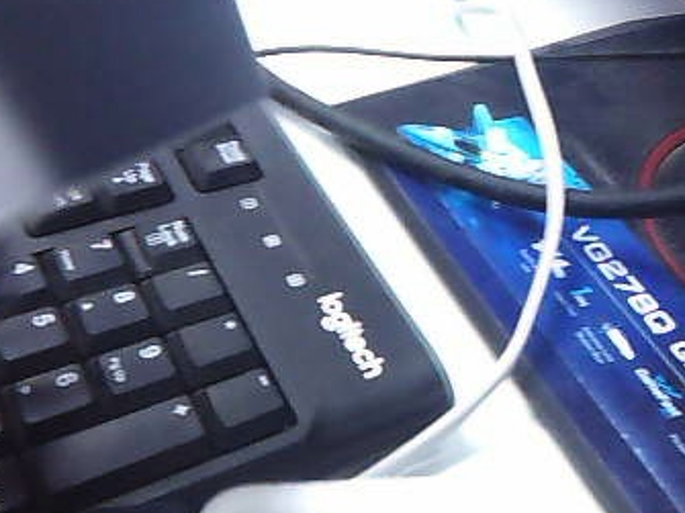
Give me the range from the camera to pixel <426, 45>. 38 centimetres.
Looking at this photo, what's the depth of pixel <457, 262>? 28 centimetres.
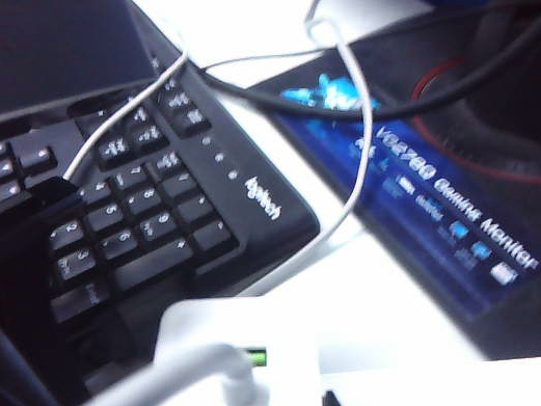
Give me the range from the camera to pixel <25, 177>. 26 centimetres.
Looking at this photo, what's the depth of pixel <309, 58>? 36 centimetres.
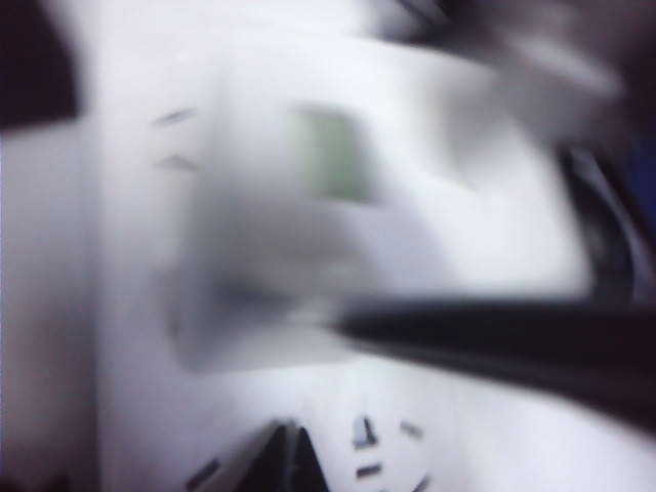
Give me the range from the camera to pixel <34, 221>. 13 centimetres.
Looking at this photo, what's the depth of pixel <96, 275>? 13 centimetres.
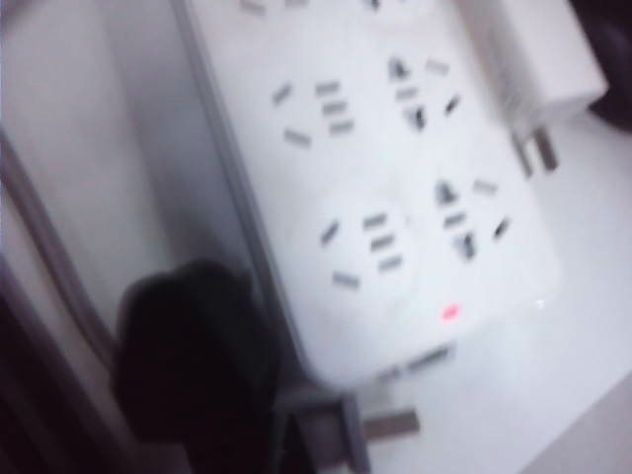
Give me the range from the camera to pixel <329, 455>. 13 centimetres.
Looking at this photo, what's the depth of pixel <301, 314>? 12 centimetres.
